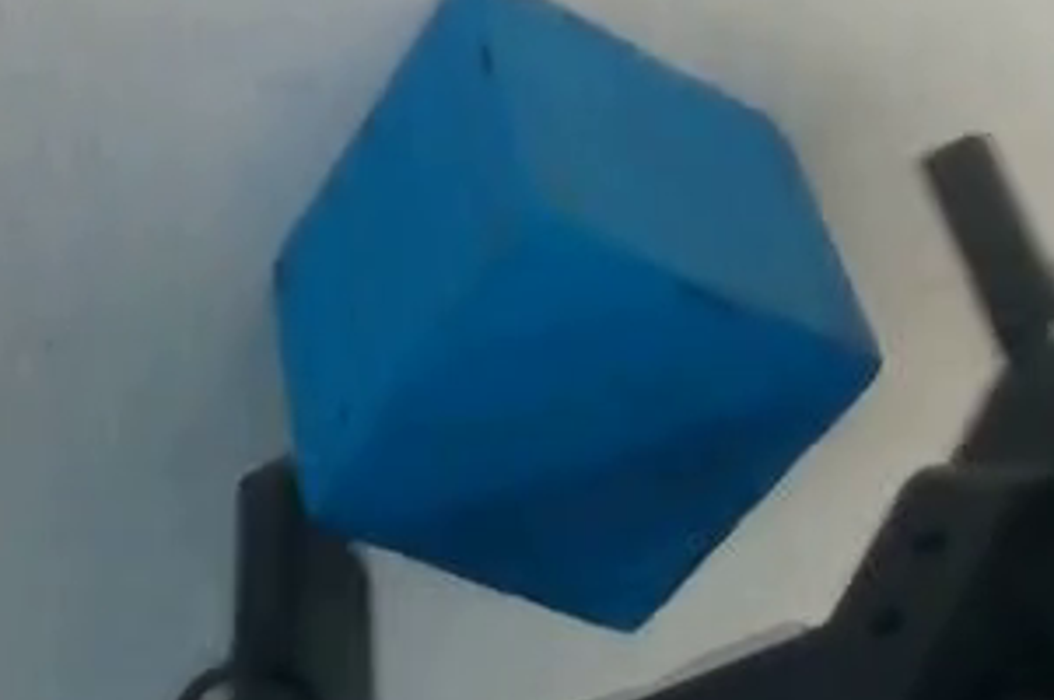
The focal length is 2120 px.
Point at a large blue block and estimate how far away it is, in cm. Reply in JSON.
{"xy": [572, 323], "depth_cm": 23.1}
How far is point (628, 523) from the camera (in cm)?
25.5
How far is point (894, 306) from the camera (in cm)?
29.9
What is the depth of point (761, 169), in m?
0.257
